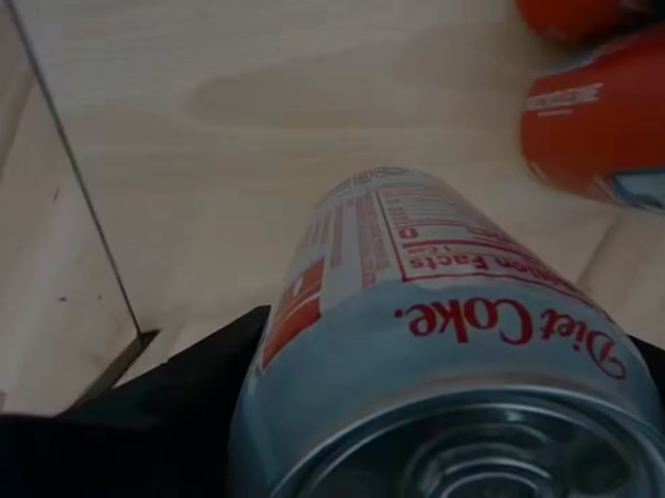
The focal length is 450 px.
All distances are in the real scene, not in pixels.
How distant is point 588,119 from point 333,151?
105 mm

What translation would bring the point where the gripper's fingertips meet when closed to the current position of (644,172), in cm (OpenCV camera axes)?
(7.4, -4.3, 1.8)

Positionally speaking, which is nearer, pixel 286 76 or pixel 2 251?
pixel 286 76

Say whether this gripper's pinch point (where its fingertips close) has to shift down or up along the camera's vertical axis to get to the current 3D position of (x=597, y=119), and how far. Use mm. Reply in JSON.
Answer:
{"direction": "up", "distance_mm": 65}

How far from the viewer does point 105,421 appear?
5.8cm

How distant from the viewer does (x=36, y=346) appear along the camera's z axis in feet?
0.873

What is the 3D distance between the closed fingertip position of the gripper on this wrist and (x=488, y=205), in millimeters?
128

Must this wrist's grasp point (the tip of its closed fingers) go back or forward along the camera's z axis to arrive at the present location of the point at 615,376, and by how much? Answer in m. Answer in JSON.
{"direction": "back", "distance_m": 0.054}

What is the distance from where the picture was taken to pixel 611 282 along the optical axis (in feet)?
0.889

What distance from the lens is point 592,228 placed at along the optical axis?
0.262m

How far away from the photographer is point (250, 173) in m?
0.206

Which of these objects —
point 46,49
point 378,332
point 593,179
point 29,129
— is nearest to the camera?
point 378,332

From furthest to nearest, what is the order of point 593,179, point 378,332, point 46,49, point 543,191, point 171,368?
1. point 543,191
2. point 46,49
3. point 593,179
4. point 171,368
5. point 378,332

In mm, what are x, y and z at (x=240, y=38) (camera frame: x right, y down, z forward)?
(-38, -89, 193)

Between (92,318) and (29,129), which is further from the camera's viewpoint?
(92,318)

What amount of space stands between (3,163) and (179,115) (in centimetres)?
11.2

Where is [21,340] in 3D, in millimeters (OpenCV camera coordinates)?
(-173, 52, 265)

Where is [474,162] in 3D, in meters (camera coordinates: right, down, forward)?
(0.068, -0.041, 0.209)

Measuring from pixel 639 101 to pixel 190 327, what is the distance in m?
0.203

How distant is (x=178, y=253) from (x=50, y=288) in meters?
0.097

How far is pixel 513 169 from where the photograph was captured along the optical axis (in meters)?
0.211

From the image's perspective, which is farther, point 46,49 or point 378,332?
point 46,49

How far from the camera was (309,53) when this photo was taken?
0.195 m

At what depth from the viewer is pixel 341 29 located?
0.634 feet

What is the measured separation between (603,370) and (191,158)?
0.187 metres

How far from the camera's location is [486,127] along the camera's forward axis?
20.5cm
